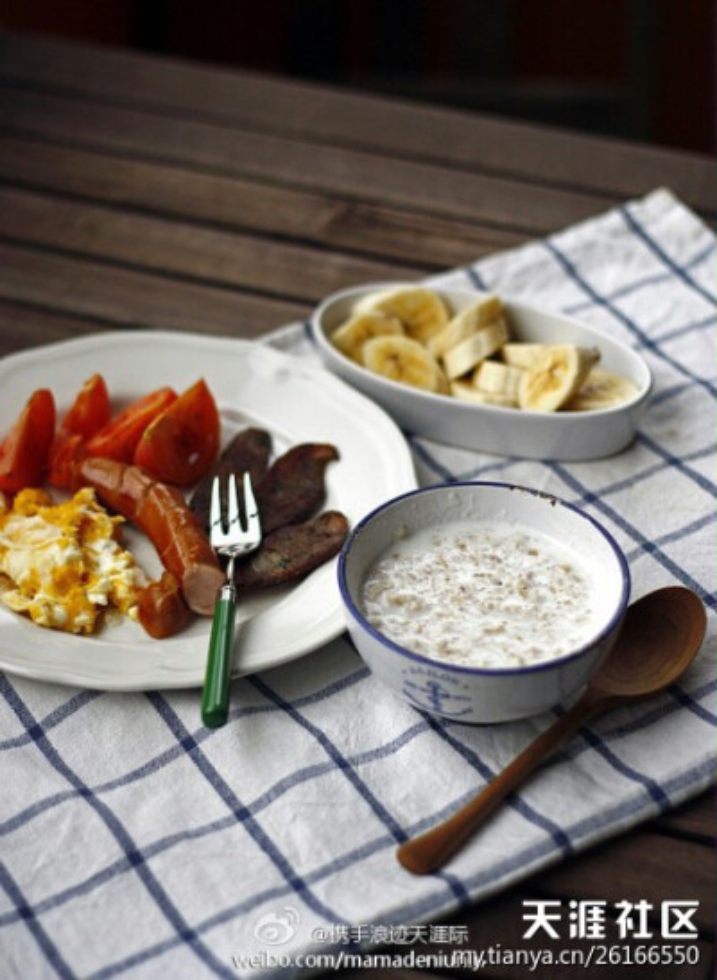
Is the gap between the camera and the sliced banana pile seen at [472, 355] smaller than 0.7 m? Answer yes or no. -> no
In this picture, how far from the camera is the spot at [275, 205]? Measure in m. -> Looks like 1.173 m.
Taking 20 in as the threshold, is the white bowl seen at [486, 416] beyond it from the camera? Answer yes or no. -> yes
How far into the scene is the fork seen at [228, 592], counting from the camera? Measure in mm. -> 833 mm or so.
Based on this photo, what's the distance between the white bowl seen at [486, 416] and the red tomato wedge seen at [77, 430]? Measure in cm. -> ~19.9 cm
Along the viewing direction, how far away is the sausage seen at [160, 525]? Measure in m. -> Estimated at 0.873 m.
